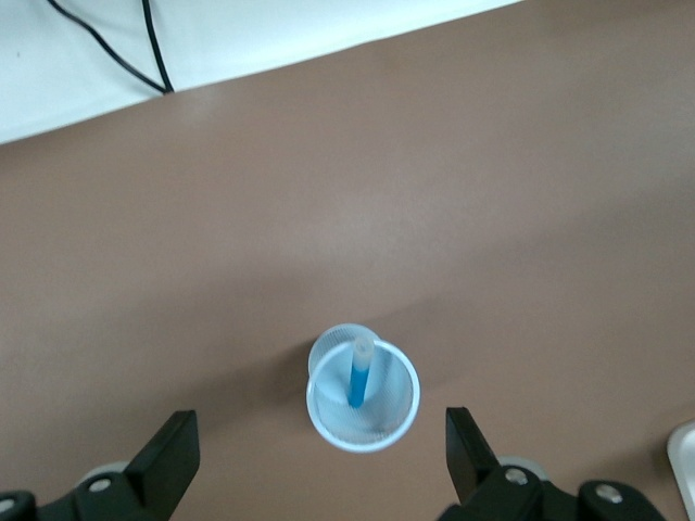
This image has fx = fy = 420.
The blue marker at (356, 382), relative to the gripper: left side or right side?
right
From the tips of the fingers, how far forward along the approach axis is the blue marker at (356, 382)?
~19.6 centimeters
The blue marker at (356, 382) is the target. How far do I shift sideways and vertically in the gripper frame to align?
right: 1.8 centimeters / down: 6.8 centimeters
